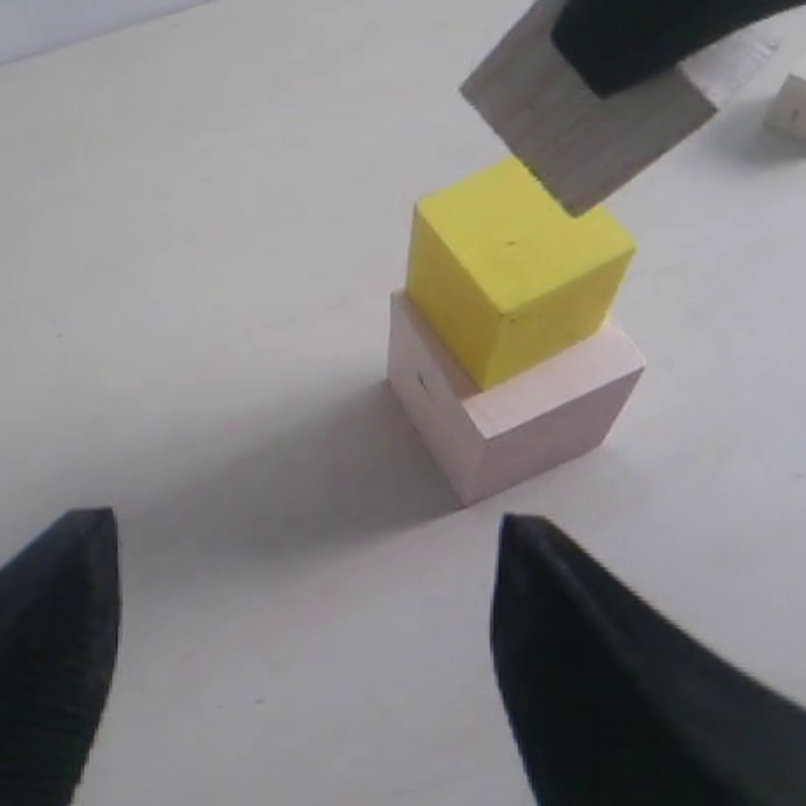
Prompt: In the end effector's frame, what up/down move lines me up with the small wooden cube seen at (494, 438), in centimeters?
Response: down: 9 centimeters

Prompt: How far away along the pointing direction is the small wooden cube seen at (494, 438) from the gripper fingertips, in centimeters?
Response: 22 centimeters

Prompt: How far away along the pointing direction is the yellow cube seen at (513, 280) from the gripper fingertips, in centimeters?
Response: 20 centimeters

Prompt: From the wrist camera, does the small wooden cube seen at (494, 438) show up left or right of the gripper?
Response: right

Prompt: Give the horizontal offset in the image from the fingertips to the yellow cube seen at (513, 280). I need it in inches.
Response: right: 3 inches

